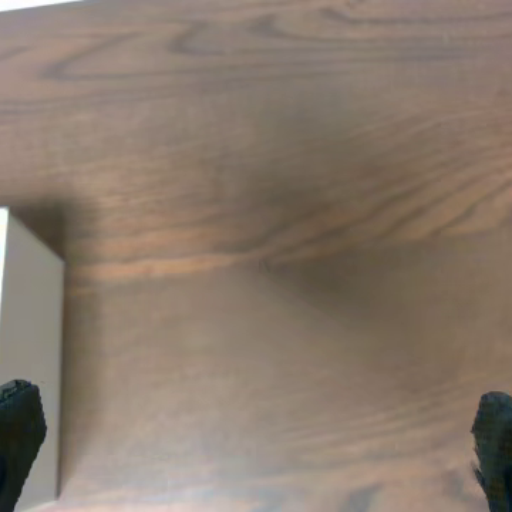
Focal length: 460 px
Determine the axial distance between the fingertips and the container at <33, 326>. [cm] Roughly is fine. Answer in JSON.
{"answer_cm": 20}
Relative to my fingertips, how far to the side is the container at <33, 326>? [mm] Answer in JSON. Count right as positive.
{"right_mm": -157}
